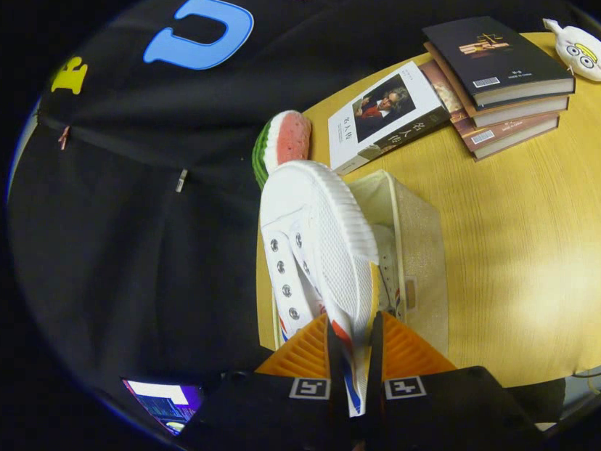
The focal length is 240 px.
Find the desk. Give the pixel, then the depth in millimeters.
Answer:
(562, 242), 168 millimeters

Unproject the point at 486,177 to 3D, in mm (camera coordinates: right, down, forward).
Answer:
(280, -87, 276)

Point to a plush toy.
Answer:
[585, 53]

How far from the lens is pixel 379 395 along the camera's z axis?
0.191 feet

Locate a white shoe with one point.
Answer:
(315, 242)

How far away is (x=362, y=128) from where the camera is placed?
0.435 metres

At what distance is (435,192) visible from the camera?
347 mm

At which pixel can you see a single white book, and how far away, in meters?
(387, 115), 0.376 meters

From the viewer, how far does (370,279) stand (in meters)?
0.120

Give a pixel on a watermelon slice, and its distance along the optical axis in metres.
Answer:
(281, 142), 0.574 metres

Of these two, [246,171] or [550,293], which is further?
[246,171]

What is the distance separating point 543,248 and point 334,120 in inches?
21.40

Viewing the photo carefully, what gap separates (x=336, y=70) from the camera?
62.5 cm

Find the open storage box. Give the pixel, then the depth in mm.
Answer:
[419, 256], 233 mm

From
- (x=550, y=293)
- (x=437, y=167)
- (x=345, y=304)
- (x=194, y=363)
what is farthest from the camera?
(x=194, y=363)

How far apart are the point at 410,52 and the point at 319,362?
2.825 ft

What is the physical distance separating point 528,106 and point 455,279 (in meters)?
0.327

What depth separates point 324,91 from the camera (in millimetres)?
723

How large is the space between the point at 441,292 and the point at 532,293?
0.140m

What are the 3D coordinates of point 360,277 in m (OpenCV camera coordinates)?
(0.030, 0.031, 0.118)

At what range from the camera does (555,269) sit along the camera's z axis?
17.1 cm

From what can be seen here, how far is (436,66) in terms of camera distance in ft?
1.066

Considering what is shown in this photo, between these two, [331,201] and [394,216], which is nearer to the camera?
[331,201]
